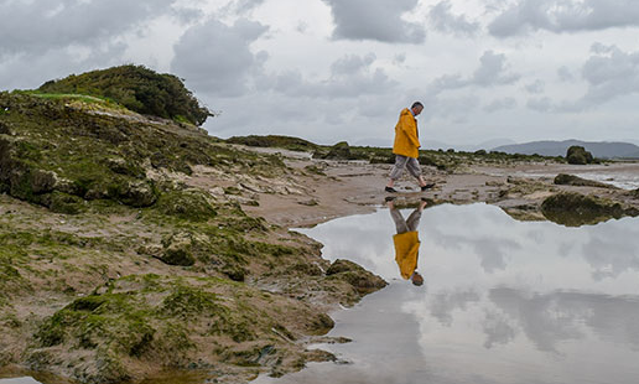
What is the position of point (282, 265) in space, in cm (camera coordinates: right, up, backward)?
(-54, -107, -1029)

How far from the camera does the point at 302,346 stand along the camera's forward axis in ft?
22.0

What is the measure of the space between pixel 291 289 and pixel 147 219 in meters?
3.97

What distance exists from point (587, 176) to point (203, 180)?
25424 millimetres

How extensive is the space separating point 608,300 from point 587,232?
6778 mm

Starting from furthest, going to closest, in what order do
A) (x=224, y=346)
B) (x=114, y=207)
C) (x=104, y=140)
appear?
(x=104, y=140) > (x=114, y=207) > (x=224, y=346)

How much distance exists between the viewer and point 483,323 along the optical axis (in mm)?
7431

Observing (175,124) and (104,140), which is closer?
(104,140)

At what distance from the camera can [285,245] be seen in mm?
11146

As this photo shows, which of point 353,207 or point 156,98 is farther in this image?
point 156,98

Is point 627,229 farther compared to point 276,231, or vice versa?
point 627,229

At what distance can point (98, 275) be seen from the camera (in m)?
8.63

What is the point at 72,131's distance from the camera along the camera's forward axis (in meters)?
18.6

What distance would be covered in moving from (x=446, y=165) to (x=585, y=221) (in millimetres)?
23155

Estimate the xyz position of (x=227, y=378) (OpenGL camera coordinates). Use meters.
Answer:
(-0.76, -1.52, -5.76)

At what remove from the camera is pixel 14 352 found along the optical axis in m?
6.09

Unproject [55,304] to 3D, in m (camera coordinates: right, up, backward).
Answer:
(-2.90, -1.23, -7.59)

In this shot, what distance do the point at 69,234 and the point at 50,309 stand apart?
3.25m

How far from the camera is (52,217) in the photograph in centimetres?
1177

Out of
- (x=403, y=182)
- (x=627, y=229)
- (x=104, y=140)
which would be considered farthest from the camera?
(x=403, y=182)

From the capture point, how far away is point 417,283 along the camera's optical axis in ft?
31.6

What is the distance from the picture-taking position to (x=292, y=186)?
75.5 ft

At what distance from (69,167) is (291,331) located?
8.00 metres
